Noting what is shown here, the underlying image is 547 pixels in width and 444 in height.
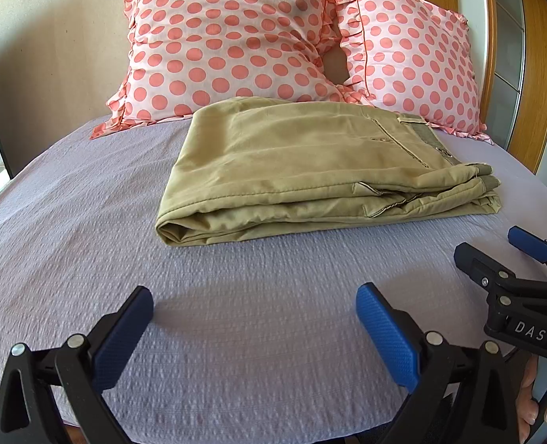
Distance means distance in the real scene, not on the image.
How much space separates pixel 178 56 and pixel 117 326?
41.8cm

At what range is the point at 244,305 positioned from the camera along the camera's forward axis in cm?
11.0

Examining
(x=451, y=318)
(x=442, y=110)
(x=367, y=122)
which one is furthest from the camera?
(x=442, y=110)

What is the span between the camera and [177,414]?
6.7 cm

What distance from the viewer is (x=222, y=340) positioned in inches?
3.75

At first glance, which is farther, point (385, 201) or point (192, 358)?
point (385, 201)

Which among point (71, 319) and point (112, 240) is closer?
point (71, 319)

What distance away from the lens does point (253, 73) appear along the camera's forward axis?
1.156ft

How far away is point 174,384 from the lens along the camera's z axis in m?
0.077

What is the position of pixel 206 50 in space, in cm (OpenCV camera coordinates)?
(-10.9, -29.4, 32.7)

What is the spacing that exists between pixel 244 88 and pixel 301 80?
0.338ft

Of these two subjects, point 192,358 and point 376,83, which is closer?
point 192,358

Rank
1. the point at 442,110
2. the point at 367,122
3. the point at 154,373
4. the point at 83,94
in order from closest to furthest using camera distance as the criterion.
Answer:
the point at 154,373 → the point at 367,122 → the point at 442,110 → the point at 83,94

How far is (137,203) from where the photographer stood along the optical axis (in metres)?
0.168

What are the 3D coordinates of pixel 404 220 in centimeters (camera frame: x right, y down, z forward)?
(9.6, -0.1, 15.9)

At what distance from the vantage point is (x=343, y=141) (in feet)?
0.713

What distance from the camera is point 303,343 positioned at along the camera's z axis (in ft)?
0.315

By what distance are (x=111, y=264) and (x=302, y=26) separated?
1.713 ft

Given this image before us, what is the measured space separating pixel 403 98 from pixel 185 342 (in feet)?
1.675

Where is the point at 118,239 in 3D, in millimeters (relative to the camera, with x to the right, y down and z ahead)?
(-101, 11, 136)

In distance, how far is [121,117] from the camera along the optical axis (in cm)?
34.7

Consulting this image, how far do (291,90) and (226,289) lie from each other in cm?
37.2

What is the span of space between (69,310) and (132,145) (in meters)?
0.245
